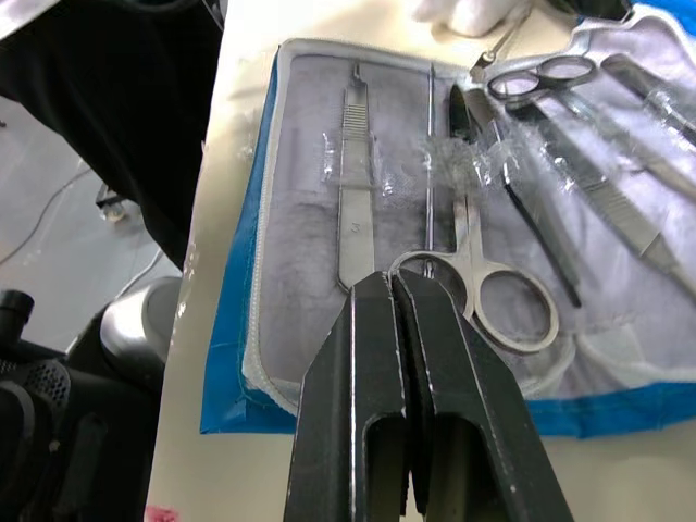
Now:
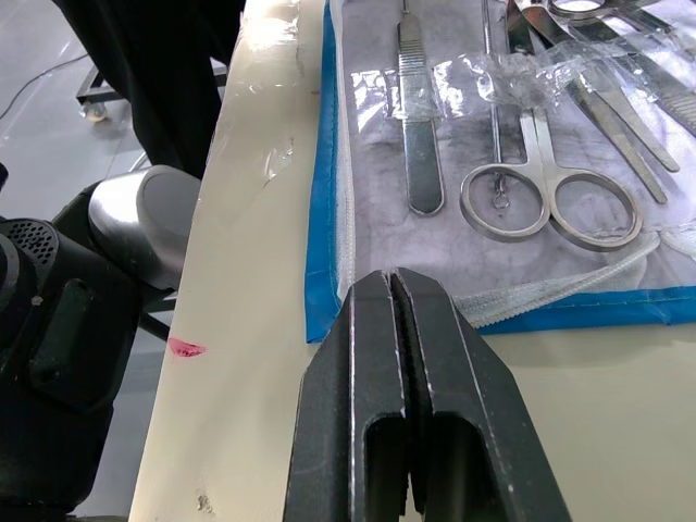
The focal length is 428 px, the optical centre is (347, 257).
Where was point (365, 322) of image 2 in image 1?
on the gripper
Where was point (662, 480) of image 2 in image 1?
out of view
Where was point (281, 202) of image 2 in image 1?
hidden
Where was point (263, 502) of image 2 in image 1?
out of view
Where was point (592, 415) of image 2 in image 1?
out of view
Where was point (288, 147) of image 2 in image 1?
hidden
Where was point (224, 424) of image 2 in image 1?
out of view
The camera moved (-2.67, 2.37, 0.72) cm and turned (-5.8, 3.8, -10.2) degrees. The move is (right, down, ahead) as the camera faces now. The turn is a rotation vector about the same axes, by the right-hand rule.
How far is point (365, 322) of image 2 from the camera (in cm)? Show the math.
Match in image 1: it moves with the camera, so can't triangulate
Depth: about 7.0 cm
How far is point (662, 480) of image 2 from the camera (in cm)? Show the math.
Match in image 1: out of view, so can't triangulate
Depth: about 7.9 cm
